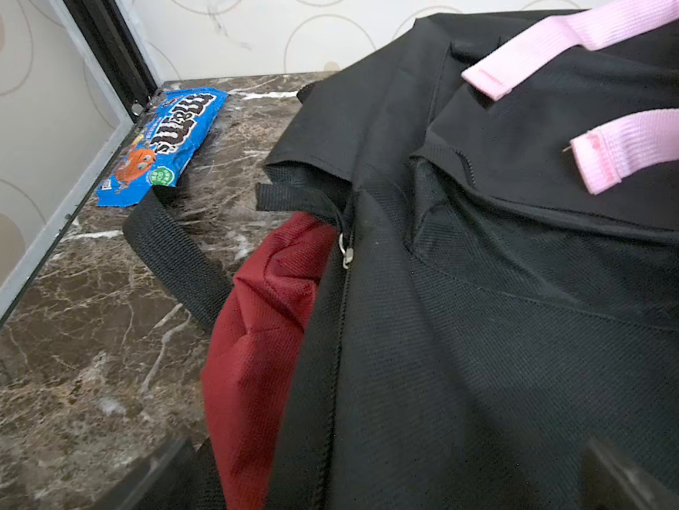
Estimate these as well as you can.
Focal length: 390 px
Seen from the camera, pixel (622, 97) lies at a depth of 19.2 cm.
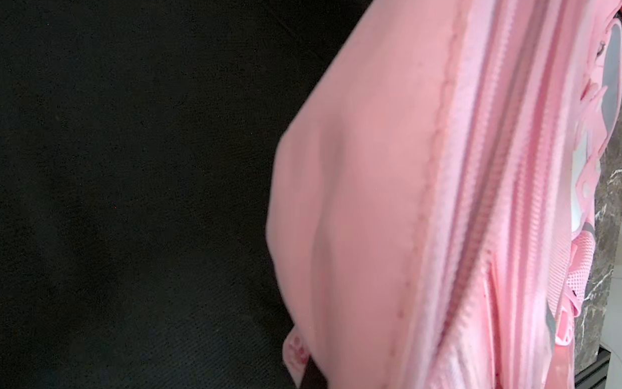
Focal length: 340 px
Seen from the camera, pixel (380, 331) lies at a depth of 6.1 cm.
